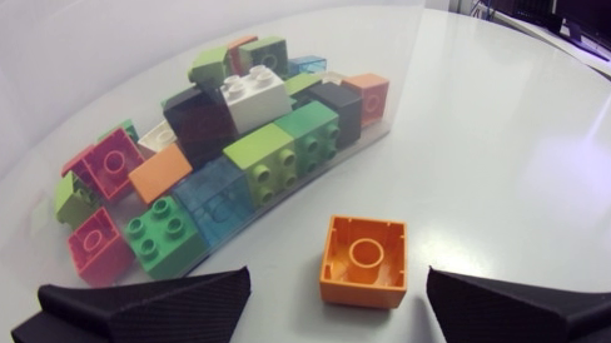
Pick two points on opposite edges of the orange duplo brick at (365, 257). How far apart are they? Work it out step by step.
Physical span ~ 3.5 cm
Edge pixels: (360, 306), (369, 220)
Span in the image = sqrt((369 - 360)**2 + (306 - 220)**2) = 86 px
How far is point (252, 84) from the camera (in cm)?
9.2
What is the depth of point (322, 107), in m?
0.128
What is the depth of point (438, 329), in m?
0.105
